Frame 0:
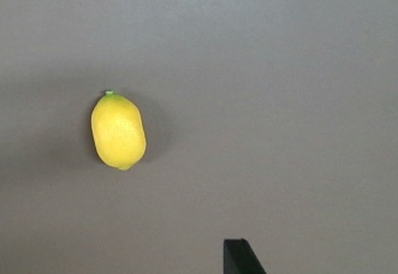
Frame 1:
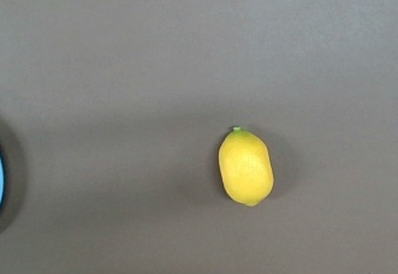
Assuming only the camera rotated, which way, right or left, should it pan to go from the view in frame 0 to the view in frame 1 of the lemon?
Left.

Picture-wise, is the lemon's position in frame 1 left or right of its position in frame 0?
Right.

